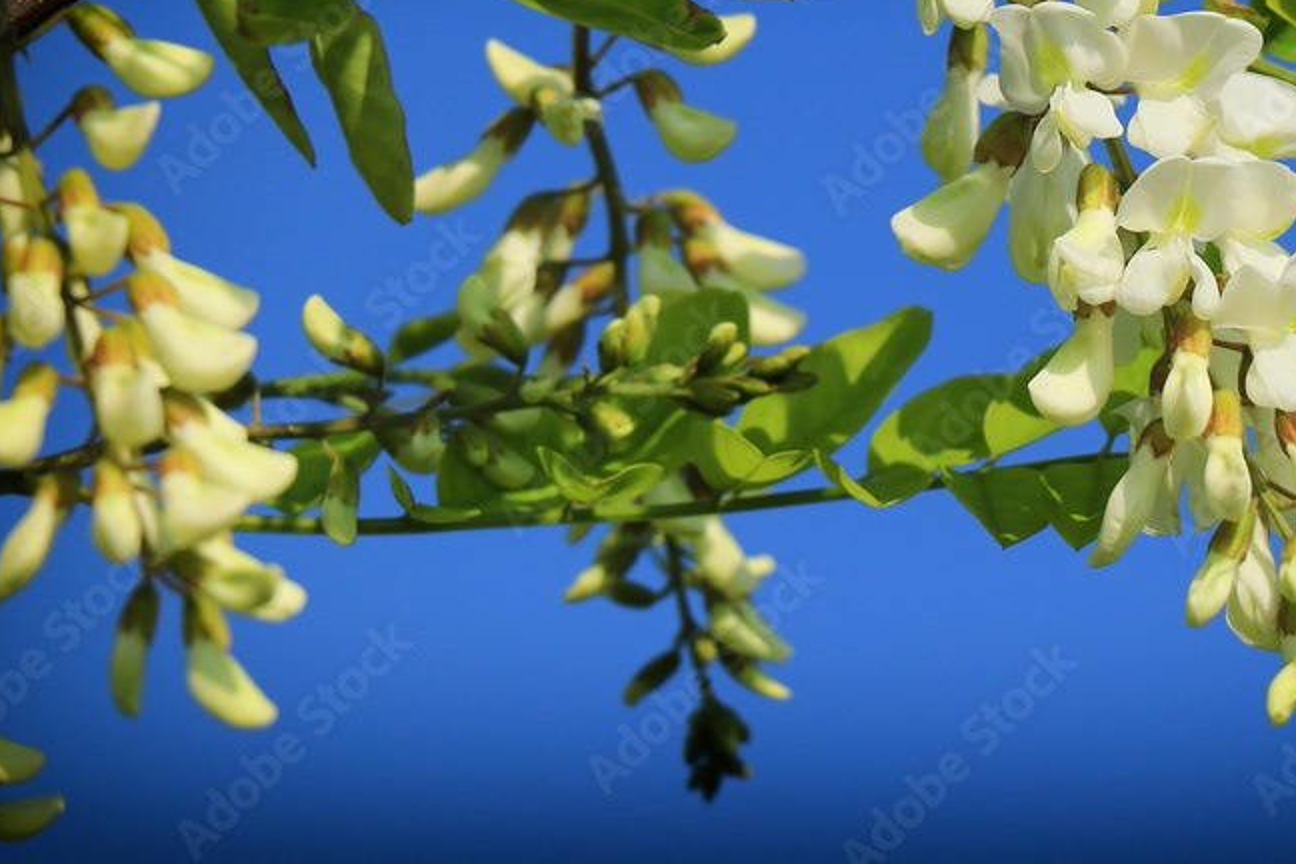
A grasp on the white acacia flower at pixel (1059, 75) requires a jaw opening of about 16 mm.
The 3D distance between the green leaflet at pixel (609, 1) and the white acacia flower at pixel (1059, 75) comes to 63 mm.
The white acacia flower at pixel (1059, 75) has a depth from the camera of 250 mm.
